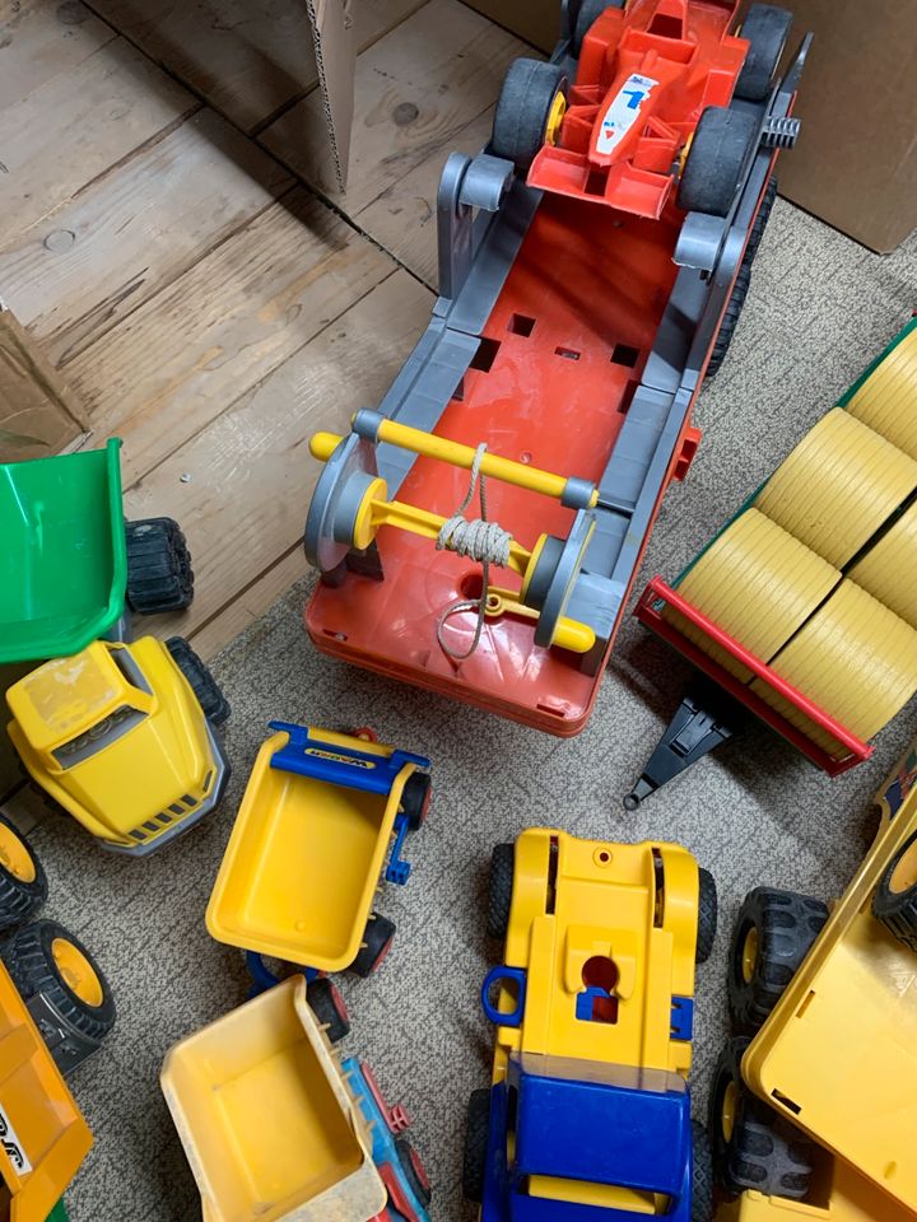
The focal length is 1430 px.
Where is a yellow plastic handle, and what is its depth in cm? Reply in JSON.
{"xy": [455, 458], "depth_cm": 80.3}
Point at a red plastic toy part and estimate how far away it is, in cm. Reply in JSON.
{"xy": [527, 420], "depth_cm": 93.4}
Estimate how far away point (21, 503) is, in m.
0.943
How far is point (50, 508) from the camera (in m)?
0.942
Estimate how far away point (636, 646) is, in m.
0.999
